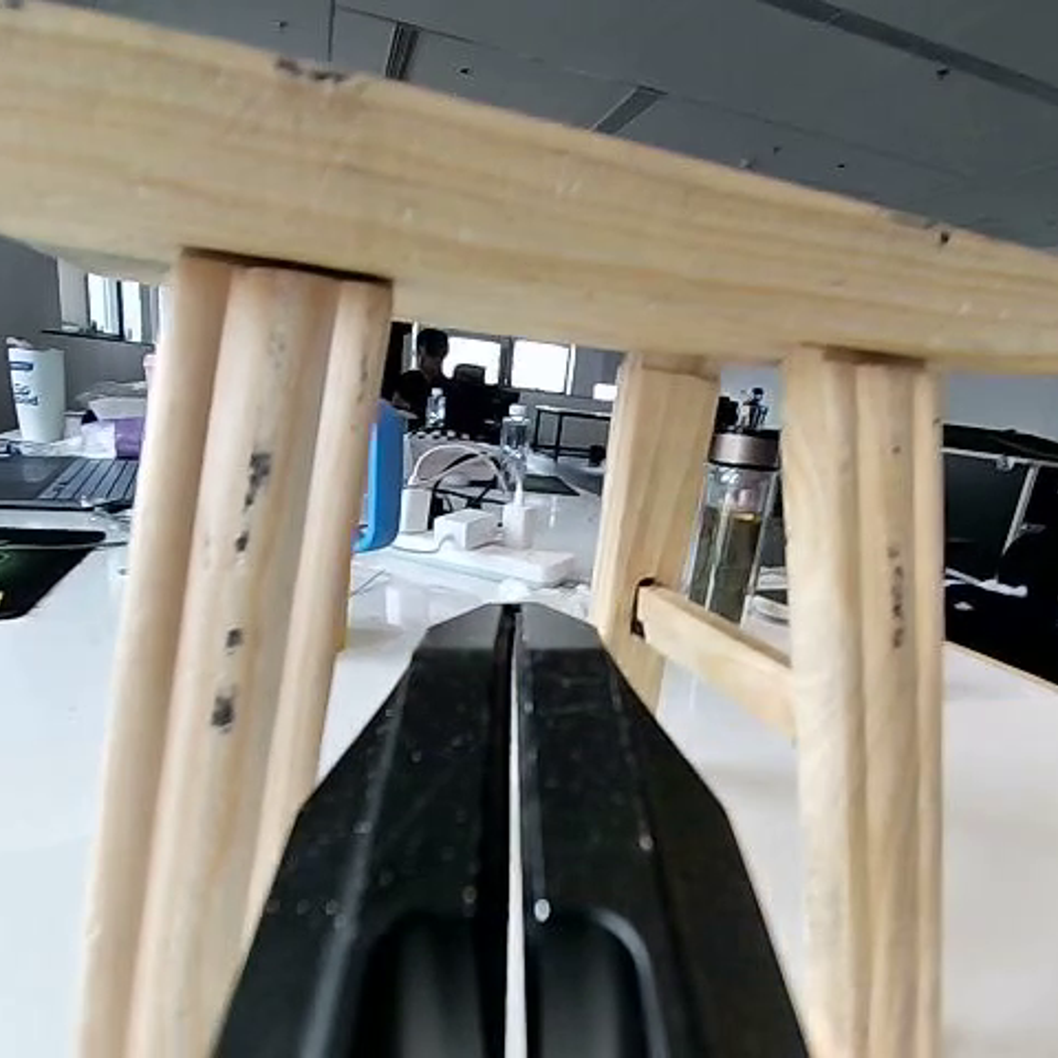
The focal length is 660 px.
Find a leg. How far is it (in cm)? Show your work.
Position in the image: (660, 430)
Edge pixels: (601, 522), (690, 537)
Size in the image = √((690 - 601)² + (537 - 522)²) = 90 px
Physical size ≈ 3.7 cm
Distance from the camera = focal length · physical size / size in the image = 660 · 3.7 / 90 = 27.1 cm
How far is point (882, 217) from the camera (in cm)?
12.3
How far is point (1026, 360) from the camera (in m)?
0.14
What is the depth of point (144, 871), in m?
0.12
